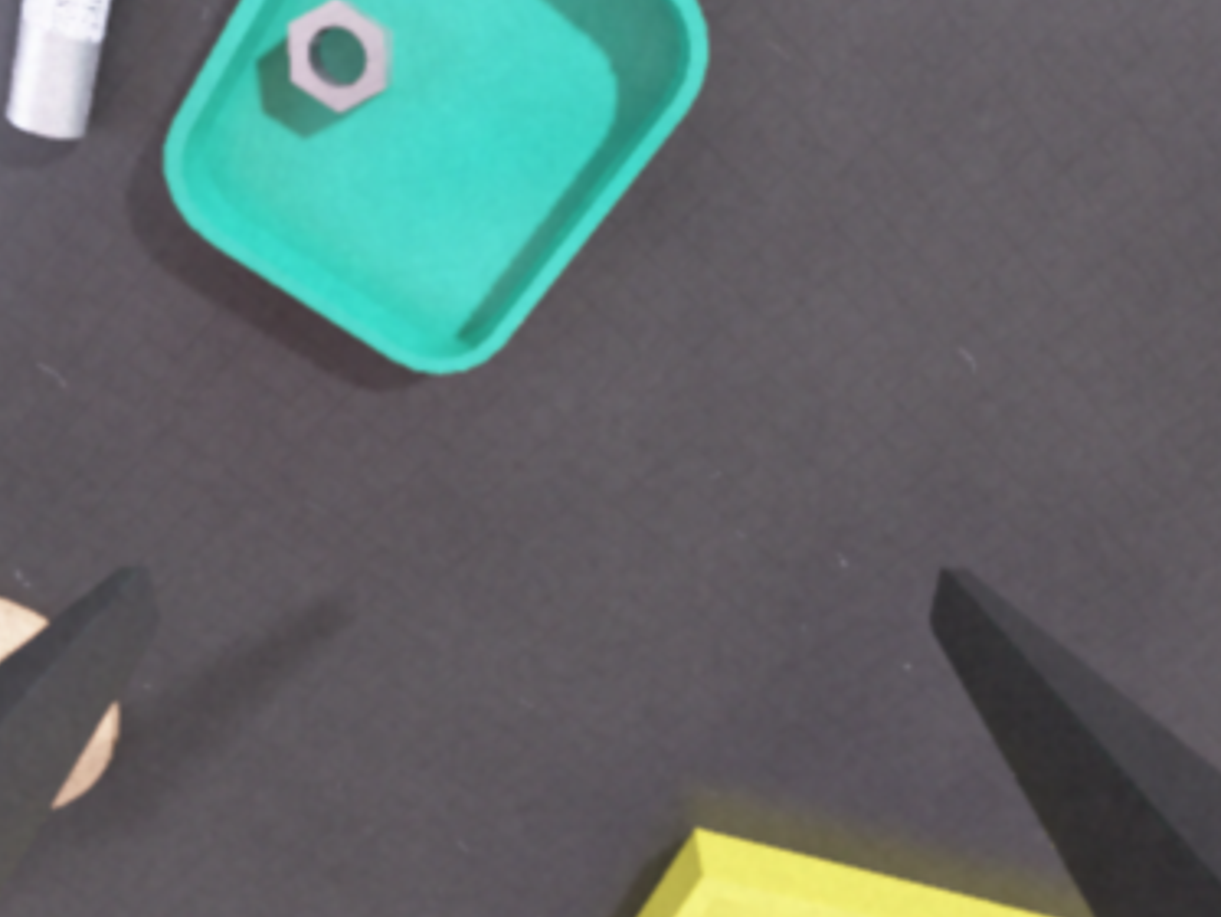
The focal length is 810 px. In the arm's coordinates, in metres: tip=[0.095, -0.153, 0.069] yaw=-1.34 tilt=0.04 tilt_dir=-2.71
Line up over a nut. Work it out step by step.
Nut: pixel (312, 54)
Where the gripper would land: (549, 313)
Offset right in the image: about -0.051 m
Offset up in the image: about 0.062 m
Image right, in the arm's axes = (cos(yaw), sin(yaw)) = (cos(-1.34), sin(-1.34)) = (0.229, -0.973)
Image up, in the arm's axes = (-sin(yaw), cos(yaw)) = (0.973, 0.229)
Move = offset right * image right + offset up * image up = -0.051 * (0.229, -0.973) + 0.062 * (0.973, 0.229) = (0.049, 0.064) m
New position = tip + move = (0.095, -0.153) + (0.049, 0.064) = (0.144, -0.089) m
Length of the move = sqrt(0.049^2 + 0.064^2) = 0.081 m
Lined up already (within 0.02 m)? 0.081 >= 0.02, so no
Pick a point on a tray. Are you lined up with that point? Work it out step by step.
Tray: pixel (466, 99)
Where the gripper would land: (549, 313)
Offset right in the image: about -0.019 m
Offset up in the image: about 0.053 m
Image right, in the arm's axes = (cos(yaw), sin(yaw)) = (cos(-1.34), sin(-1.34)) = (0.229, -0.973)
Image up, in the arm's axes = (-sin(yaw), cos(yaw)) = (0.973, 0.229)
Move = offset right * image right + offset up * image up = -0.019 * (0.229, -0.973) + 0.053 * (0.973, 0.229) = (0.047, 0.031) m
New position = tip + move = (0.095, -0.153) + (0.047, 0.031) = (0.142, -0.122) m
Length of the move = sqrt(0.047^2 + 0.031^2) = 0.056 m
Lined up (within 0.02 m)? 0.056 >= 0.02, so no
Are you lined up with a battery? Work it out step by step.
Battery: pixel (63, 4)
Where the gripper would land: (549, 313)
Offset right in the image: about -0.099 m
Offset up in the image: about 0.070 m
Image right, in the arm's axes = (cos(yaw), sin(yaw)) = (cos(-1.34), sin(-1.34)) = (0.229, -0.973)
Image up, in the arm's axes = (-sin(yaw), cos(yaw)) = (0.973, 0.229)
Move = offset right * image right + offset up * image up = -0.099 * (0.229, -0.973) + 0.070 * (0.973, 0.229) = (0.045, 0.112) m
New position = tip + move = (0.095, -0.153) + (0.045, 0.112) = (0.140, -0.041) m
Length of the move = sqrt(0.045^2 + 0.112^2) = 0.121 m
Lined up (within 0.02 m)? 0.121 >= 0.02, so no
